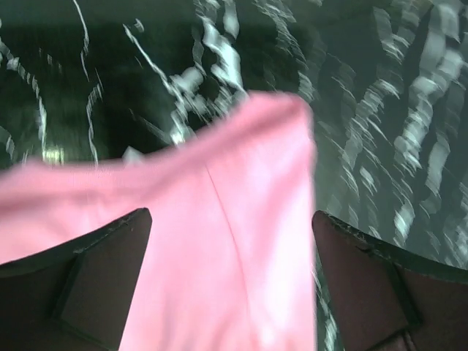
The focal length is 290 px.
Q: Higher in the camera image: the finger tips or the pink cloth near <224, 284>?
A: the finger tips
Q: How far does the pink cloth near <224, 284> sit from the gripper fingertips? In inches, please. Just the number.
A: 4.9
